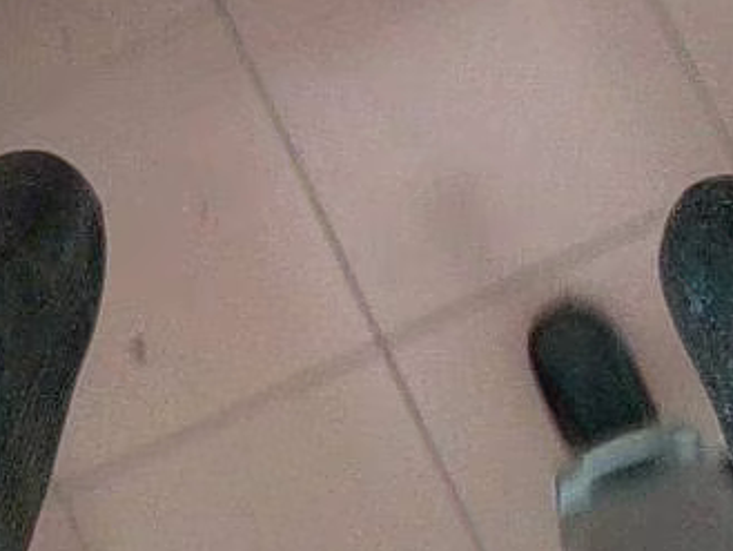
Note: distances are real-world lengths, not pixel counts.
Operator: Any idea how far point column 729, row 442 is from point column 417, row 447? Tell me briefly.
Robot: They're about 24.7 inches apart.
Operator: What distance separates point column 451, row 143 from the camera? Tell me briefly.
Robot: Estimated at 27.1 inches.
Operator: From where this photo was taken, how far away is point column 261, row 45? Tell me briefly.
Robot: Somewhere near 27.4 inches.
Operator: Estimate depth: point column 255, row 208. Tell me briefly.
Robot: Approximately 27.9 inches.
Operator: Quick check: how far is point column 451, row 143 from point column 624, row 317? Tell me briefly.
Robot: 7.2 inches or so.
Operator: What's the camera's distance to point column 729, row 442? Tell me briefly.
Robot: Point column 729, row 442 sits about 3.7 inches away.
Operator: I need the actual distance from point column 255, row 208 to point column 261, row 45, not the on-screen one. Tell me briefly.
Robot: They're about 5.1 inches apart.
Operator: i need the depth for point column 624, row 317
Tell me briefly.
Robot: I'd estimate 26.8 inches.
